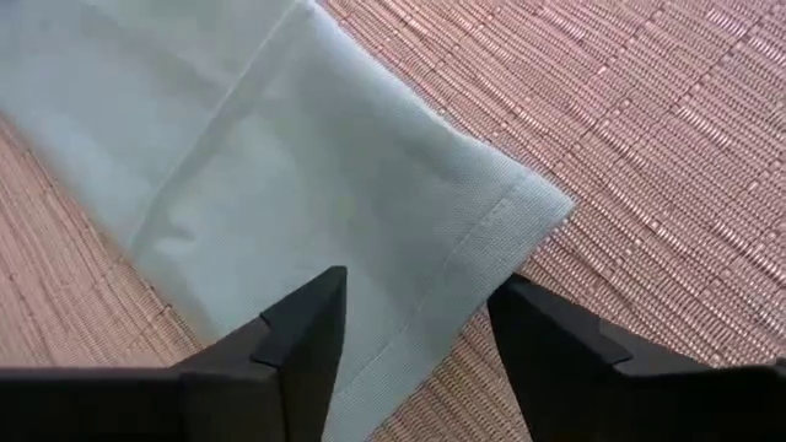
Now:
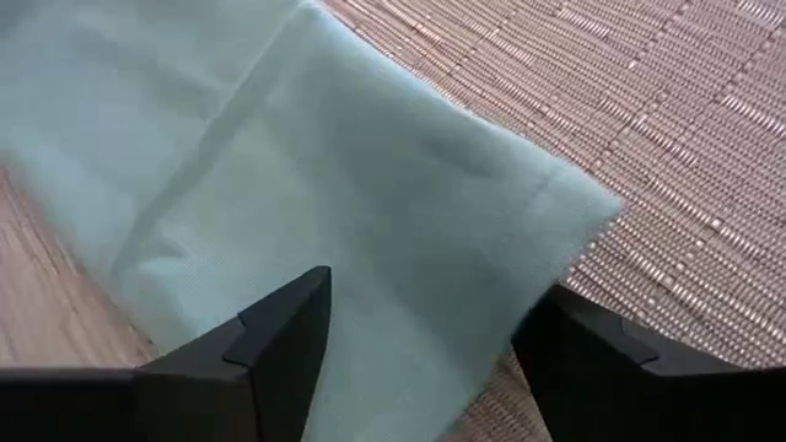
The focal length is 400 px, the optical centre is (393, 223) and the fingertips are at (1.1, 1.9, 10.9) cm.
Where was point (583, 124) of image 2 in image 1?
[551, 127]
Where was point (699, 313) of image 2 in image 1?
[628, 301]
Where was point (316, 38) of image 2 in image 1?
[308, 38]
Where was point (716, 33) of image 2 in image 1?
[682, 44]
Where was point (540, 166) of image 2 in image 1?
[507, 173]
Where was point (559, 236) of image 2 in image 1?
[519, 235]
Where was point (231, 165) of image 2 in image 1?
[233, 154]
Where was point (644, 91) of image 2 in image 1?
[608, 98]
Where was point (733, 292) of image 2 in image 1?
[659, 285]
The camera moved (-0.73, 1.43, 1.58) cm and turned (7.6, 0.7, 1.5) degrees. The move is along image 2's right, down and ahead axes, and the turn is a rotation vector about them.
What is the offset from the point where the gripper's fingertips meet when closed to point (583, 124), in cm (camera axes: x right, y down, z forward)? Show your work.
Same point in image 1: (551, 127)
Lens distortion: small
With the camera's turn undone = (551, 127) rotated by (-7.6, -0.7, -1.5) degrees = (540, 178)
Shift in y = 178 - 124 = 54 px
Pixels from centre = 178 - 223 = -45 px
Depth = (focal length * move down - pixels from centre * move ahead) / shift = (400 * 1.43 - (-45) * 1.58) / 54 = (572 - (-71.1)) / 54 = 643.1 / 54 = 11.9 cm
Right of the camera = (x - centre x) * depth / focal length = (583 - 393) * 11.9 / 400 = 5.7 cm
Down from the camera = (y - centre y) * depth / focal length = (124 - 223) * 11.9 / 400 = -2.9 cm
Offset = (right, down, depth) - fingertips = (5.7, -2.9, 11.9) - (1.1, 1.9, 10.9) = (4.6, -4.8, 1.0) cm
Between the fingers? no
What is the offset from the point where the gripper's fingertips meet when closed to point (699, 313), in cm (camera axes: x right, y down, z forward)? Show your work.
Same point in image 1: (628, 301)
Lens distortion: small
With the camera's turn undone = (628, 301) rotated by (-7.6, -0.7, -1.5) degrees = (632, 351)
Shift in x = 632 - 699 = -67 px
Pixels from centre = 632 - 393 = 239 px
Depth = (focal length * move right - pixels from centre * move ahead) / shift = (400 * (-0.73) - 239 * 1.58) / (-67) = (-292 - 377.62) / (-67) = -669.62 / (-67) = 10.0 cm
Right of the camera ~ 7.8 cm
Down from the camera ~ 2.3 cm
Offset = (right, down, depth) - fingertips = (7.8, 2.3, 10.0) - (1.1, 1.9, 10.9) = (6.7, 0.4, -0.9) cm
Between the fingers? no
